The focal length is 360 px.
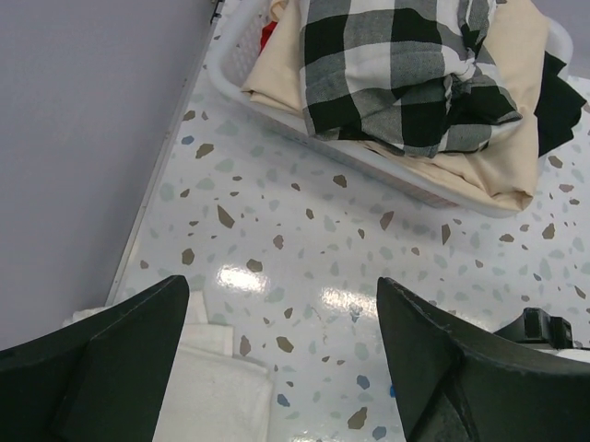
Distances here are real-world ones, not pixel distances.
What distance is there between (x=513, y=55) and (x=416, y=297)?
0.375m

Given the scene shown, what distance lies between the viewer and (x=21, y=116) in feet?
0.841

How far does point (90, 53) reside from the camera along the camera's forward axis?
31.3cm

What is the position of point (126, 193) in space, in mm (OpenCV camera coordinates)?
(-203, -35, 417)

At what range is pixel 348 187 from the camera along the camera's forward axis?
0.446 m

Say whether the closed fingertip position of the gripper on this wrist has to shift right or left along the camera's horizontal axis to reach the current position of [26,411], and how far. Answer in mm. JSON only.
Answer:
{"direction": "left", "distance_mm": 38}

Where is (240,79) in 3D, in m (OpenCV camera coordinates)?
(-0.067, -0.160, 0.396)

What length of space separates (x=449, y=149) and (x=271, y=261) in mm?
220

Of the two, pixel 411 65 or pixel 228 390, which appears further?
pixel 228 390

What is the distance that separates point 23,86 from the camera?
253 millimetres

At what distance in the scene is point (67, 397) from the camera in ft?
0.229

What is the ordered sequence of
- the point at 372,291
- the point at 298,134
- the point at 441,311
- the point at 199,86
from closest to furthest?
the point at 441,311 → the point at 372,291 → the point at 298,134 → the point at 199,86

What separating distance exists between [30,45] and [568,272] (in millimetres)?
581

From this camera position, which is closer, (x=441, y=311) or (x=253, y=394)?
(x=441, y=311)

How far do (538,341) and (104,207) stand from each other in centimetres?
41.2

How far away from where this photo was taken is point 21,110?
25.5 cm

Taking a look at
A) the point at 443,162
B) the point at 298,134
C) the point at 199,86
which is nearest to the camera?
the point at 443,162

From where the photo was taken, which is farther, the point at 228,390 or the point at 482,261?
the point at 482,261

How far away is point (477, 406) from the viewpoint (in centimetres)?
6.7

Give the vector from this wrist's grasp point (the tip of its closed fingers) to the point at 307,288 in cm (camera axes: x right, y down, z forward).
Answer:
(1.5, 4.9, 25.8)

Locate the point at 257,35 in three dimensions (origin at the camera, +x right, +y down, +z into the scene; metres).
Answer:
(-0.049, -0.214, 0.405)

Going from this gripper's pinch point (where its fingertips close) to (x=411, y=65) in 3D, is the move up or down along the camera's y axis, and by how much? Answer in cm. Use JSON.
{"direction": "up", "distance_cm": 14.7}

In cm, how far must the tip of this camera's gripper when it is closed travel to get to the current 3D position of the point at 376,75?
21.4

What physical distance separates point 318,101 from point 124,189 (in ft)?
0.823

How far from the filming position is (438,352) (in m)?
0.085

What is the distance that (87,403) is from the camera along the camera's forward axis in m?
0.076

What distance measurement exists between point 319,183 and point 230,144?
0.122 meters
